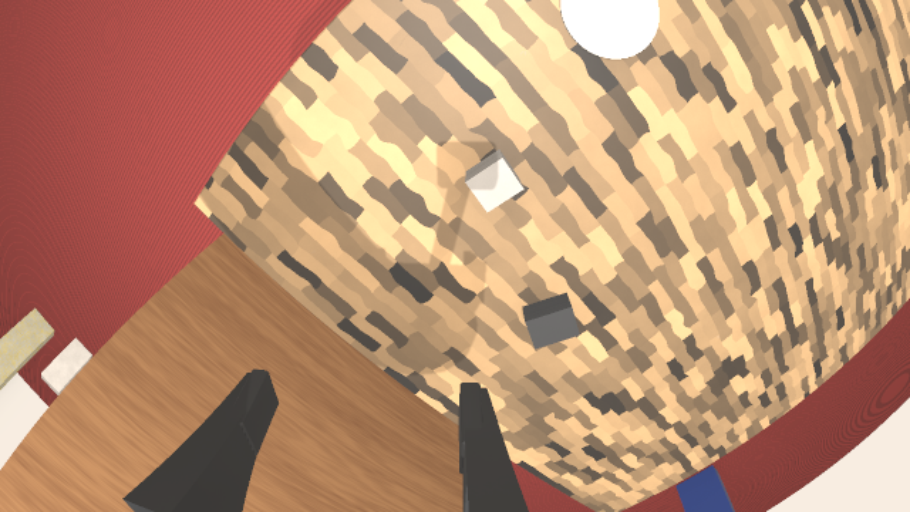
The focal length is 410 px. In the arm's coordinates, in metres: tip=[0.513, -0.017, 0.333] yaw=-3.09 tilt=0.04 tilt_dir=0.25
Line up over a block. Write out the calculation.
Block: at (492, 181)
Going straight down, the gripper lands at: (431, 173)
Offset right in the picture ≈ 0.051 m
Offset up in the picture ≈ 0.004 m
Picture right, in the arm's axes = (cos(yaw), sin(yaw)) = (cos(-3.09), sin(-3.09)) = (-0.999, -0.052)
Picture up, in the arm's axes = (-sin(yaw), cos(yaw)) = (0.052, -0.999)
Move = offset right × picture right + offset up × picture up = 0.051 × (-0.999, -0.052) + 0.004 × (0.052, -0.999) = (-0.051, -0.007) m
Goal = tip + move = (0.513, -0.017) + (-0.051, -0.007) = (0.462, -0.024) m
Length of the move = √((-0.051)² + (-0.007)²) = 0.051 m
Lined up to begin with (within 0.02 m)? 0.051 ≥ 0.02, so no
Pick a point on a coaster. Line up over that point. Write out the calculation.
Coaster: at (612, 24)
Going straight down, the gripper lands at: (431, 173)
Offset right in the picture ≈ 0.145 m
Offset up in the picture ≈ 0.140 m
Picture right, in the arm's axes = (cos(yaw), sin(yaw)) = (cos(-3.09), sin(-3.09)) = (-0.999, -0.052)
Picture up, in the arm's axes = (-sin(yaw), cos(yaw)) = (0.052, -0.999)
Move = offset right × picture right + offset up × picture up = 0.145 × (-0.999, -0.052) + 0.140 × (0.052, -0.999) = (-0.138, -0.147) m
Goal = tip + move = (0.513, -0.017) + (-0.138, -0.147) = (0.375, -0.164) m
Length of the move = √((-0.138)² + (-0.147)²) = 0.202 m
Lined up to begin with (within 0.02 m)? 0.202 ≥ 0.02, so no
